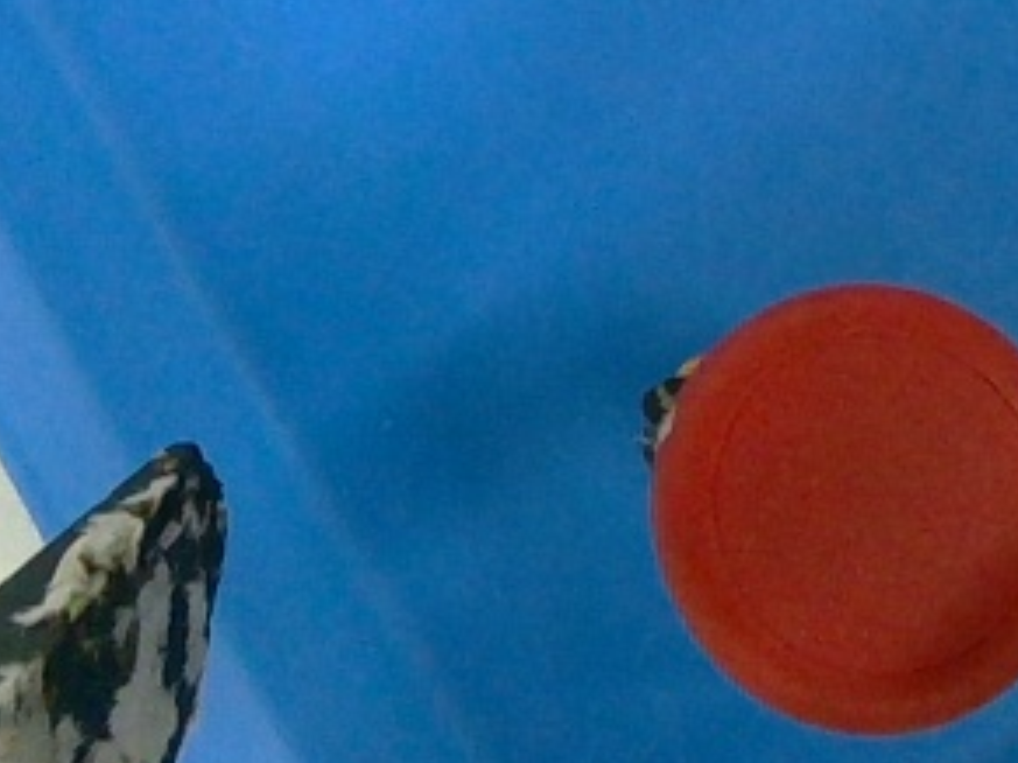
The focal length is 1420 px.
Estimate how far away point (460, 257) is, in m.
0.200
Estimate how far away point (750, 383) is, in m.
0.121
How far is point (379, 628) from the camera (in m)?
0.187
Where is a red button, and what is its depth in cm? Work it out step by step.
Position in the image: (872, 477)
Opposite edges: (770, 310), (969, 707)
Apparent size = √((969 − 770)² + (707 − 310)²) = 444 px
True size ≈ 3.6 cm
Distance = focal length × true size / apparent size = 1420 × 3.6 / 444 = 11.5 cm
